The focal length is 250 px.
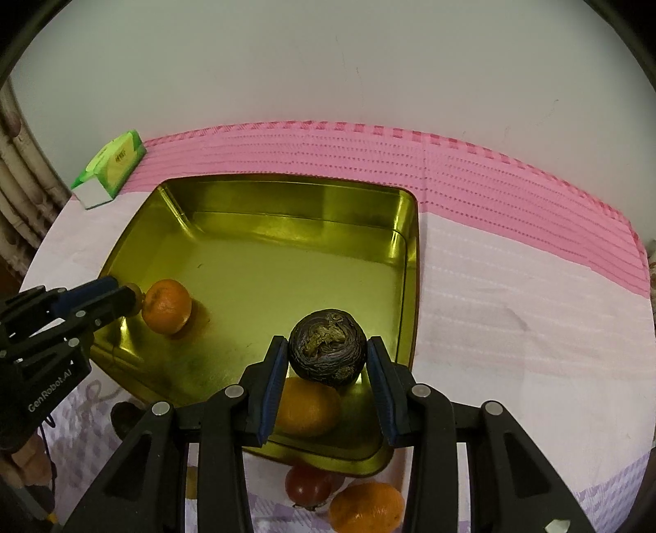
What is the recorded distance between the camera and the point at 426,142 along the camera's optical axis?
26.8 cm

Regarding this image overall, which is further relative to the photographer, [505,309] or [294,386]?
[505,309]

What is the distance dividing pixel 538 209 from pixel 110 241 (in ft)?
1.718

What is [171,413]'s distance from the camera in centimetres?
6.2

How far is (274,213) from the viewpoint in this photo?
0.217 m

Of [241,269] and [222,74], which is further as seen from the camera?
[222,74]

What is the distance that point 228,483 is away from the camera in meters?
0.041

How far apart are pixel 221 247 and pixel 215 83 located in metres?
0.281

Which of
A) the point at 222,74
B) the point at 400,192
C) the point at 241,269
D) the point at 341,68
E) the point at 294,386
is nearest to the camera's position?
the point at 294,386

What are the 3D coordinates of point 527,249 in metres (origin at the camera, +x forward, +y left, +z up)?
(0.188, -0.195, 0.028)

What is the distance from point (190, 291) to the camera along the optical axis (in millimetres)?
189

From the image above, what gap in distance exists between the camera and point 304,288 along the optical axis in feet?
0.605

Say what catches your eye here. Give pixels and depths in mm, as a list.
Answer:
- dark wrinkled fruit (327, 356): 107 mm

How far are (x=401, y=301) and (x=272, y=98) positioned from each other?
1.045ft

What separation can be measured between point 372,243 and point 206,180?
152 millimetres

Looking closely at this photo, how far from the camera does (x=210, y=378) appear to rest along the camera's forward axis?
0.505 feet

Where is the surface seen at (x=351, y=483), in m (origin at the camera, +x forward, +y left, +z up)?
(0.113, -0.015, -0.121)

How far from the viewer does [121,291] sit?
0.404 feet
